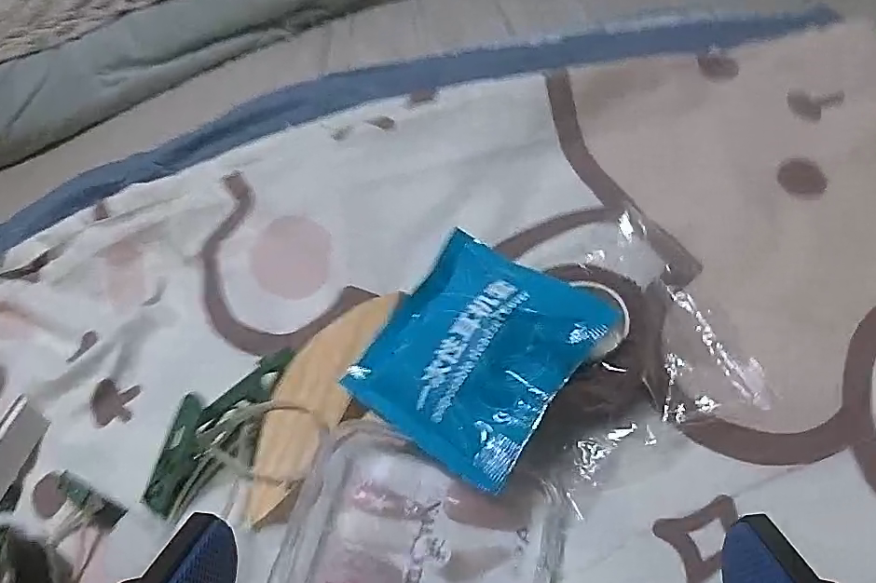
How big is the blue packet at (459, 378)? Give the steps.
True size: about 6.2 cm
Edge pixels: (414, 444), (535, 270)
Apparent size = sqrt((535 - 414)^2 + (444 - 270)^2) = 212 px
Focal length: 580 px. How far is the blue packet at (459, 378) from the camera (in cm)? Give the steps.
Distance from the camera = focal length * true size / apparent size = 580 * 6.2 / 212 = 17.0 cm
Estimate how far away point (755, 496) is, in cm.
15.3
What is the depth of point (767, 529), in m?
0.098
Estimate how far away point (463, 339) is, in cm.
16.2
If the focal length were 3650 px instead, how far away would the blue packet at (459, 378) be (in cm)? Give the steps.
Distance from the camera = focal length * true size / apparent size = 3650 * 6.2 / 212 = 106.7 cm
